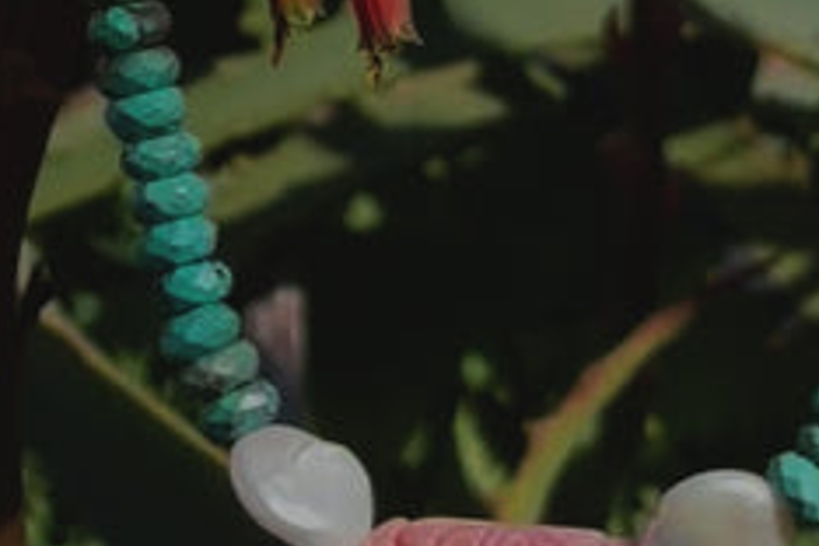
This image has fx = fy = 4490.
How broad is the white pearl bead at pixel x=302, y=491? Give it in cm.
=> 1.1 centimetres
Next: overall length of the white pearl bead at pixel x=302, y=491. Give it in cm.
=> 1.6 centimetres
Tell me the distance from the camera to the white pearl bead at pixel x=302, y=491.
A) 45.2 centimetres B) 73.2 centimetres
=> A
